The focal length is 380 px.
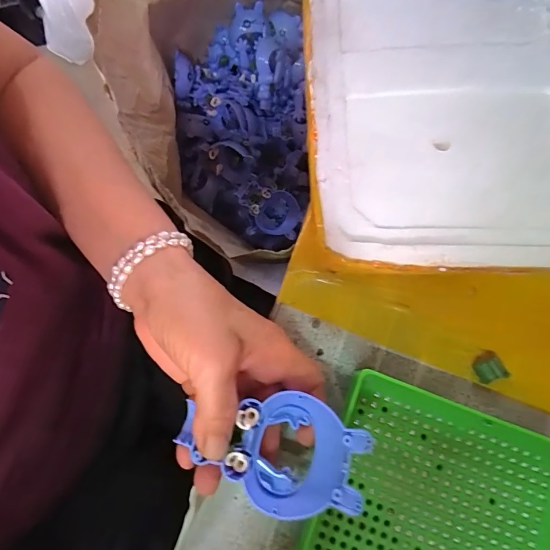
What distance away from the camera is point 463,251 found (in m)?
0.237

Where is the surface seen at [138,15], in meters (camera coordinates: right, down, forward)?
(-0.150, -0.287, 0.415)

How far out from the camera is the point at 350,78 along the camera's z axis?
0.882ft

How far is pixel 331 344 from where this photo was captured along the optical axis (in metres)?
0.262

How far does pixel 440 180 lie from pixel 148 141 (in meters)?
0.340

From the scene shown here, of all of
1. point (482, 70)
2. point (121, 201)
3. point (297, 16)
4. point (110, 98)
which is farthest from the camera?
point (297, 16)

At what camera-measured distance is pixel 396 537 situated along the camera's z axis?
8.99 inches

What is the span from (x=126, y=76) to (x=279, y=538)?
460 millimetres

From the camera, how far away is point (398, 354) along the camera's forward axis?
0.860 ft

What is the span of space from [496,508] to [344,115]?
0.273m

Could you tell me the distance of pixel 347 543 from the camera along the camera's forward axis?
229 millimetres

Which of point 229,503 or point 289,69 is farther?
point 289,69

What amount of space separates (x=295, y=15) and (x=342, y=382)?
20.09 inches

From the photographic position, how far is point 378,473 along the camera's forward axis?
9.34 inches

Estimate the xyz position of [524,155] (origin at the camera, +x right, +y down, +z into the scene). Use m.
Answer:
(0.172, -0.082, 0.259)

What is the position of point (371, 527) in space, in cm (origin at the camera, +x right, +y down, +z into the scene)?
(5.9, 15.5, 23.0)

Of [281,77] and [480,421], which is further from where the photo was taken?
[281,77]

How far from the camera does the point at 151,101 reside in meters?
0.441

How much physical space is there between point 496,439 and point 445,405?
1.43 inches

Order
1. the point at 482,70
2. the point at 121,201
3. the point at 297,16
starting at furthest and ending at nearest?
the point at 297,16 → the point at 482,70 → the point at 121,201

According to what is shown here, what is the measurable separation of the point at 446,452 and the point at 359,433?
0.268ft

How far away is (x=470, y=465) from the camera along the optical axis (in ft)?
0.776

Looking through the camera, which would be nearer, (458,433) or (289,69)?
(458,433)
